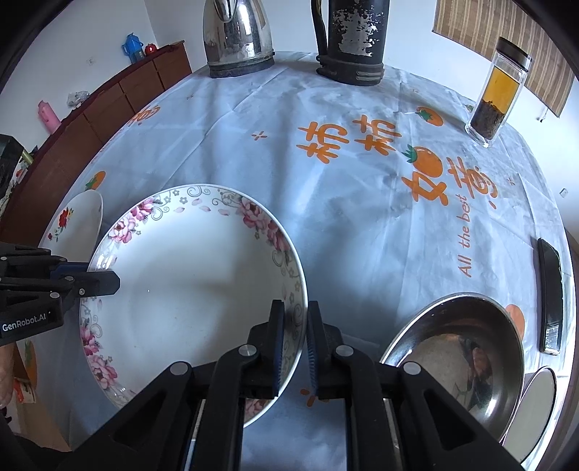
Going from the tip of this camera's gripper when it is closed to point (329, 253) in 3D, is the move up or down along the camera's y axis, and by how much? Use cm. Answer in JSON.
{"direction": "up", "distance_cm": 3.3}

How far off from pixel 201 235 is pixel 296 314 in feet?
0.339

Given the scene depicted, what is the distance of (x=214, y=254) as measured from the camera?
6.59 inches

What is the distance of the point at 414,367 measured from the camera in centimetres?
6.3

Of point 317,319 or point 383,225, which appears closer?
point 317,319

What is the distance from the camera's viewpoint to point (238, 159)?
229mm

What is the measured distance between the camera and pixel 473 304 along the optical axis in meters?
0.095

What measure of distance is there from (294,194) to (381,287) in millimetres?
112

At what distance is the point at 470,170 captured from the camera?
0.713 feet

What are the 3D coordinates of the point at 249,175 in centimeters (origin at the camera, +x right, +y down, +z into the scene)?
(-4.3, -7.5, 21.6)

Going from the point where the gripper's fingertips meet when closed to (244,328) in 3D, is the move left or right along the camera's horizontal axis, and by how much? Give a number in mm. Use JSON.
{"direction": "left", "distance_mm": 34}

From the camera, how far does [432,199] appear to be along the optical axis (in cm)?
19.6

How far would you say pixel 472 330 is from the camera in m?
0.098

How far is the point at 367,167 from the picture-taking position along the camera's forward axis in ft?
0.705

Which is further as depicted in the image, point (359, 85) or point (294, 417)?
point (359, 85)

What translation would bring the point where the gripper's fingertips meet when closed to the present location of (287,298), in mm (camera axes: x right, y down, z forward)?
(-4, -8, 0)

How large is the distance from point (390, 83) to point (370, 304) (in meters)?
0.448

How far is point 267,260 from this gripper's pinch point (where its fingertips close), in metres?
0.040

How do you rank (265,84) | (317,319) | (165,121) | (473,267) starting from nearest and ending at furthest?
(317,319)
(473,267)
(165,121)
(265,84)

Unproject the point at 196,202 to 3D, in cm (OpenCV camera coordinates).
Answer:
(-7.7, -3.7, 16.5)

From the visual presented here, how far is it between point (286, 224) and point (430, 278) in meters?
0.133

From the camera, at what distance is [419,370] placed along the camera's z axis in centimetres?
6.1

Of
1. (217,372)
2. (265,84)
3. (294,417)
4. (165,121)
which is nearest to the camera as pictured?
(217,372)

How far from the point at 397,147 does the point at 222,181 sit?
209mm

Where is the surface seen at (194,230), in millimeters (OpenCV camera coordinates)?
(-80, -15, 170)

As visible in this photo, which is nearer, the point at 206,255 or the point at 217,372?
the point at 217,372

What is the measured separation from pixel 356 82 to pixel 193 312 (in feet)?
1.415
